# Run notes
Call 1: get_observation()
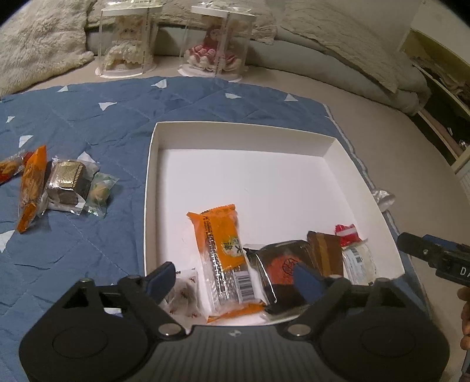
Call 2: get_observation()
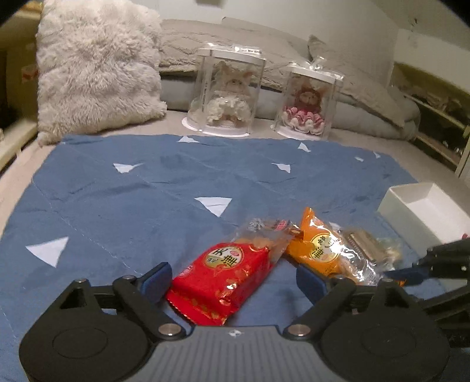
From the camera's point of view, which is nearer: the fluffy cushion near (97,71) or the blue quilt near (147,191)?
blue quilt
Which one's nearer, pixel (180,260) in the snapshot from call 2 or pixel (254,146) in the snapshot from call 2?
pixel (180,260) in the snapshot from call 2
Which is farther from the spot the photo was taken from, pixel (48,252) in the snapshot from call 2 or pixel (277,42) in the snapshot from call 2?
pixel (277,42) in the snapshot from call 2
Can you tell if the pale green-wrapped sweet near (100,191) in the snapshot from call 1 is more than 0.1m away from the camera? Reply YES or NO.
YES
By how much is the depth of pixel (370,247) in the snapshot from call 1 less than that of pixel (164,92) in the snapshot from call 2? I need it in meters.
0.259
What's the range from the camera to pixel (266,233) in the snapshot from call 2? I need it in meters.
0.196
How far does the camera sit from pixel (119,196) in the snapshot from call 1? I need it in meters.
0.256
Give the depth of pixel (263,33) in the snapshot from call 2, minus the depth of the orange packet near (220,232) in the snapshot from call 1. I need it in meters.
0.548
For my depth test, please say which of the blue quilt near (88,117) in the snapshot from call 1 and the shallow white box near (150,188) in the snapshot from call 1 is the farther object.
blue quilt
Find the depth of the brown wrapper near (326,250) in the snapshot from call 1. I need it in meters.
0.263
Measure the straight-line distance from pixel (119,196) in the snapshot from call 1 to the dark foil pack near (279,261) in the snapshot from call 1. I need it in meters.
0.210
